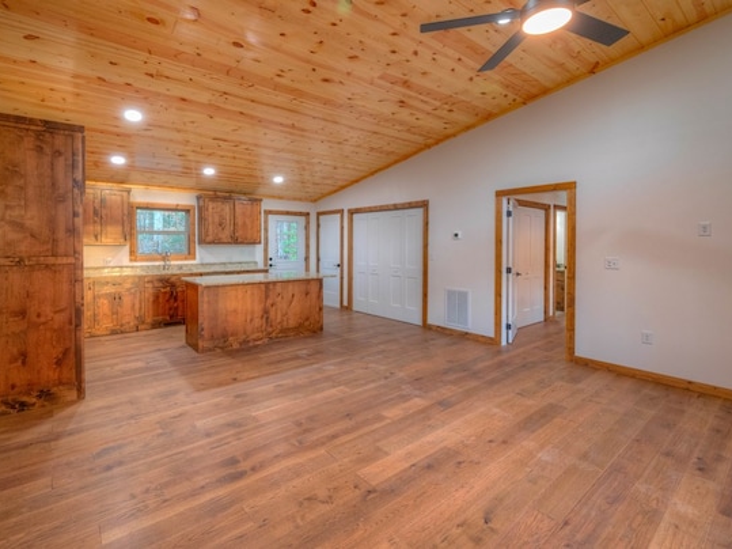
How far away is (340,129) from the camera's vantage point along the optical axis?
5.00 metres

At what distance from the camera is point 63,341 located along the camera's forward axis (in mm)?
3078

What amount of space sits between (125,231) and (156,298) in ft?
3.86

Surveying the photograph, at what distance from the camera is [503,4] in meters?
3.04

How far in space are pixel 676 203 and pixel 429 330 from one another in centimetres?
345

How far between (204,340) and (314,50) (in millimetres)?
3496

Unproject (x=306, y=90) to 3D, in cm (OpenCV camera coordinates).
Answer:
(-64, -193, 393)

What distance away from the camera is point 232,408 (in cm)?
308

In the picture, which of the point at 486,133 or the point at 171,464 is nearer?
the point at 171,464

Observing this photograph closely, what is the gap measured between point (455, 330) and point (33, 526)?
511 cm

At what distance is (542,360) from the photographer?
4.65 metres

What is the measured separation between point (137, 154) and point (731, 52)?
21.5ft

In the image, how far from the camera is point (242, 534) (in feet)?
5.72

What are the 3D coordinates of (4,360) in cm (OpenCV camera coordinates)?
(-290, 69, 286)

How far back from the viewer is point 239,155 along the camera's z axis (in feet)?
17.8

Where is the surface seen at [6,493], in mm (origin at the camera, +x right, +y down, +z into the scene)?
(-1954, 1189, 1934)

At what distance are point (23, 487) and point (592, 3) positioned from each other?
518 centimetres

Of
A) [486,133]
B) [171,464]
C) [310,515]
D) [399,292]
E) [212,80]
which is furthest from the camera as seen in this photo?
[399,292]

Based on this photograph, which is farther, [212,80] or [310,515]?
[212,80]

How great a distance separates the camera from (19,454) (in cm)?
232

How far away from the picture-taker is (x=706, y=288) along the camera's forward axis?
3781 millimetres

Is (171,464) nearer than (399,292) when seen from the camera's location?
Yes

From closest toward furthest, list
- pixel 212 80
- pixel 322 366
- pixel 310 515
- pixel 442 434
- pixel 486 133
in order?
1. pixel 310 515
2. pixel 442 434
3. pixel 212 80
4. pixel 322 366
5. pixel 486 133
